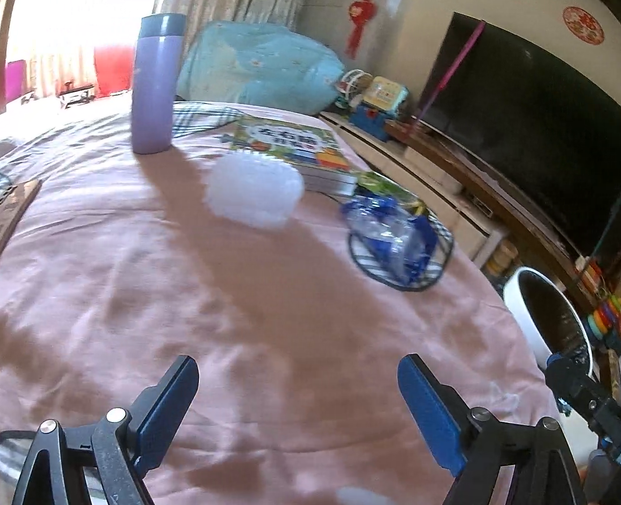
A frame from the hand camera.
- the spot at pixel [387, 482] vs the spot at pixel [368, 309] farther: the spot at pixel [368, 309]
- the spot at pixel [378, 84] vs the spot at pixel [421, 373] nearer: the spot at pixel [421, 373]
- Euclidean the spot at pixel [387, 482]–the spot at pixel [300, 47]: 1874 mm
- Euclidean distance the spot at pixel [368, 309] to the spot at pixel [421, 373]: 129 mm
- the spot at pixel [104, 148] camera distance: 311 mm
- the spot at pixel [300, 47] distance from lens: 1362 mm
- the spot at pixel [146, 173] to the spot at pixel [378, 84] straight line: 1396 mm
